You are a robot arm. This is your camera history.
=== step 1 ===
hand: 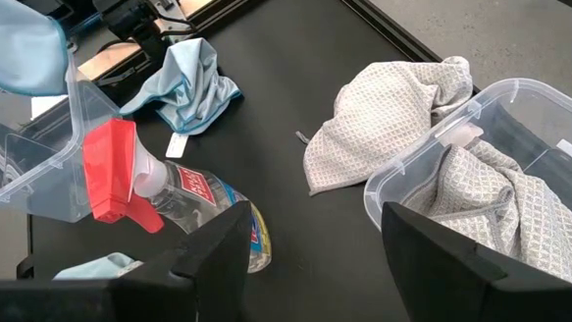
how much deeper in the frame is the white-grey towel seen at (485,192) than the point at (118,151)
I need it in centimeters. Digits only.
5.4
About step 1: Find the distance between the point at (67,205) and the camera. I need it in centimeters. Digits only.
50.9
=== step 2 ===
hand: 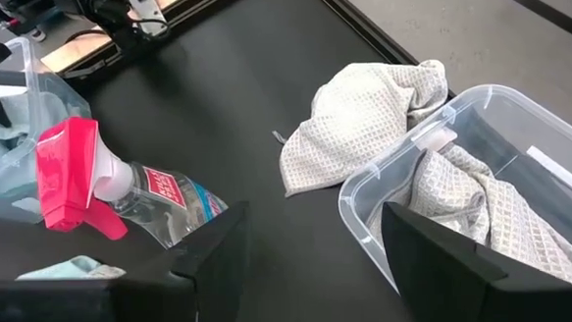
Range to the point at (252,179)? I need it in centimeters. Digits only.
46.6
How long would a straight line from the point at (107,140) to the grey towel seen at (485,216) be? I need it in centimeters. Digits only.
58.7
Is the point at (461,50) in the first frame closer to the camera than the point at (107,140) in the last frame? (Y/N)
N
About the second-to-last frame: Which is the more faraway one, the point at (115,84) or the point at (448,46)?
point at (448,46)
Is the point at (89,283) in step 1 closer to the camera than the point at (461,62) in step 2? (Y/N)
Y
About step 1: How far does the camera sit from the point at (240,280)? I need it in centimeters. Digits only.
8.9
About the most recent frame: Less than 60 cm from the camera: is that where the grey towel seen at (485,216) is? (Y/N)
Y
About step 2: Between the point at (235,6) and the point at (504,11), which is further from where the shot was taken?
point at (504,11)
